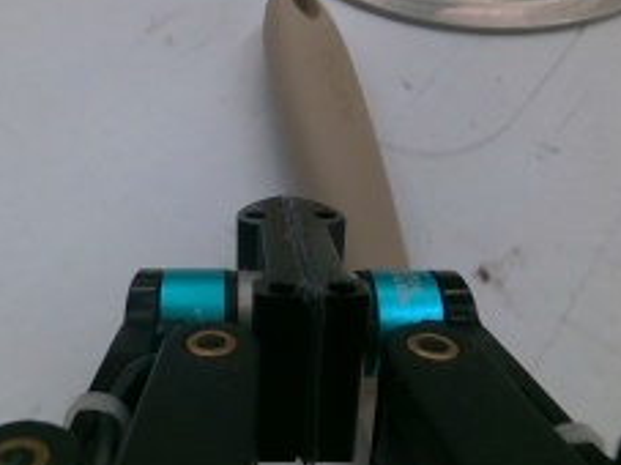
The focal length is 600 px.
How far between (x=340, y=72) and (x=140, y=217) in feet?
0.206

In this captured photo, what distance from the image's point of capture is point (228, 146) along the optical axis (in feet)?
0.512

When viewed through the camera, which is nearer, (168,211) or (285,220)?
(285,220)

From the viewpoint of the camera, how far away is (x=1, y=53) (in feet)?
0.562

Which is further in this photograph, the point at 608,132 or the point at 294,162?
the point at 608,132

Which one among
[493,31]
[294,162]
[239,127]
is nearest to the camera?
[294,162]

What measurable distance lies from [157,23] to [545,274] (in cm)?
13.1

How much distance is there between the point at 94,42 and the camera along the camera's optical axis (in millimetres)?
175

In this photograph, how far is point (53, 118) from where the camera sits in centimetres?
15.9

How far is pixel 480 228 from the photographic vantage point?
0.481 ft

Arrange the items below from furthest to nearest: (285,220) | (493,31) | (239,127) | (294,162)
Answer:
1. (493,31)
2. (239,127)
3. (294,162)
4. (285,220)

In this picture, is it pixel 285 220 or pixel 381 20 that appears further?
pixel 381 20

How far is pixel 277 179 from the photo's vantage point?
0.152 metres

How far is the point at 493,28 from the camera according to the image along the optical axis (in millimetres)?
180

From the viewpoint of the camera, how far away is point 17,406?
11.9cm

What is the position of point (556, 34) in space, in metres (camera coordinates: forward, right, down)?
(0.181, 0.070, -0.058)

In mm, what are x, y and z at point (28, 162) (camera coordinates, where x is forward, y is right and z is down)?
(151, -76, -19)

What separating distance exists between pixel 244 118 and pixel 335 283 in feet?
0.312

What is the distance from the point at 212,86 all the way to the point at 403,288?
108mm

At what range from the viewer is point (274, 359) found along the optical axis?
2.94 inches

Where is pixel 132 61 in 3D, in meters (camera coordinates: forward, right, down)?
(0.171, -0.053, -0.051)

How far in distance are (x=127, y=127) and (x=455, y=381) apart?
0.403 feet

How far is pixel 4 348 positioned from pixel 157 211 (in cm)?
4.8
